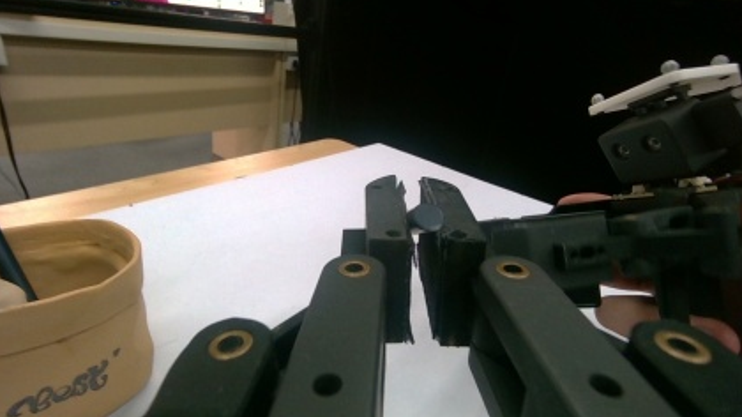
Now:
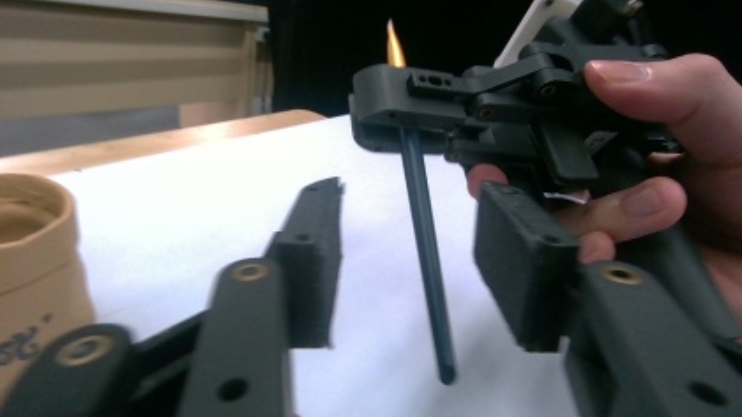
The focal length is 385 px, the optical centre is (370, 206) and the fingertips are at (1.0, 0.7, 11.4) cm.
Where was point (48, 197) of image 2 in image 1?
[117, 240]
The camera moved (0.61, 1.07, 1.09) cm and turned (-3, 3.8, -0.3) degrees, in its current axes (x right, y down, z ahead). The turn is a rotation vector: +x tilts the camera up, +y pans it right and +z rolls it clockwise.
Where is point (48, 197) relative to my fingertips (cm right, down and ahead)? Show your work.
Match in image 1: (117, 240)
Lens distortion: small
Corrected for the turn = (117, 240) rotated by (3, -3.8, 0.3) degrees = (80, 219)
Disparity in x = 80 - 48 = 32 px
Pixels from centre = 80 - 370 = -290 px
Depth = (focal length * move right - pixels from centre * move ahead) / disparity = (385 * 0.61 - (-290) * 1.09) / 32 = (234.85 - (-316.1)) / 32 = 550.95 / 32 = 17.2 cm
Right of the camera: about -14.6 cm
Down from the camera: about -0.4 cm
From the fingertips = (right, down, depth) - fingertips = (-14.6, -0.4, 17.2) - (1.0, 0.7, 11.4) = (-15.6, -1.1, 5.8) cm
Between the fingers? no
